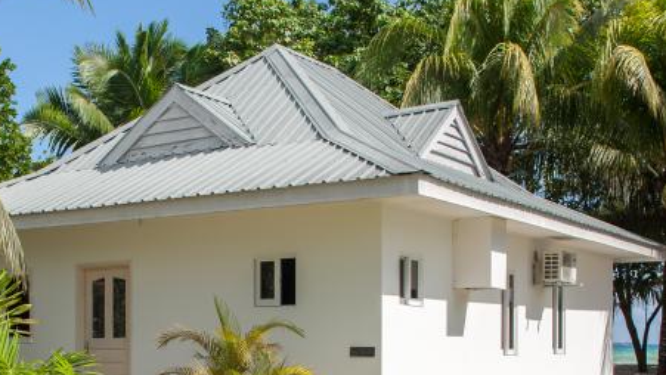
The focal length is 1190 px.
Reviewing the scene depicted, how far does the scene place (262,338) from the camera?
12.9 metres

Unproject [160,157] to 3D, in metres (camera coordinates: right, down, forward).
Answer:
(-2.26, -0.39, 15.51)

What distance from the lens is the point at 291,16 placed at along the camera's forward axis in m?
30.0

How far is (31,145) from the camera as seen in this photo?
25952mm

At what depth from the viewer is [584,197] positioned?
27.5 meters

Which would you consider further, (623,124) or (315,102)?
(623,124)

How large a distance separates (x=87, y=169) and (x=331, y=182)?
534 centimetres

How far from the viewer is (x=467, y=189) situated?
41.8ft

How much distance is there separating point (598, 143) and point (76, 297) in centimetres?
1269

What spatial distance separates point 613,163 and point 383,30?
5689mm

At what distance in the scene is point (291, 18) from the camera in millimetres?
29868

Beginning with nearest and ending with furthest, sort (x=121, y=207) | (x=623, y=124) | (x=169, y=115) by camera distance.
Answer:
(x=121, y=207) → (x=169, y=115) → (x=623, y=124)

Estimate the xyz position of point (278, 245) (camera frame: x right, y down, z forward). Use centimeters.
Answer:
(-62, 65, 1341)

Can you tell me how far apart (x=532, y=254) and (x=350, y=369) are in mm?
5055

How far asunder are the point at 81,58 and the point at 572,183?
14.3m

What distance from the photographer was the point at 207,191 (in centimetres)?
1270

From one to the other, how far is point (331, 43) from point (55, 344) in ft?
59.3

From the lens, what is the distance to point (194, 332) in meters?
13.0

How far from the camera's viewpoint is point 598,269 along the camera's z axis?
2001 cm

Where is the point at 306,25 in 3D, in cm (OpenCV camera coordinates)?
(-69, -424, 3119)

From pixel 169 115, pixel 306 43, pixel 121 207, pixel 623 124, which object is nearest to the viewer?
pixel 121 207

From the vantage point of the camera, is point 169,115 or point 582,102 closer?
point 169,115

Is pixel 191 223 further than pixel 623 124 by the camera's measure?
No
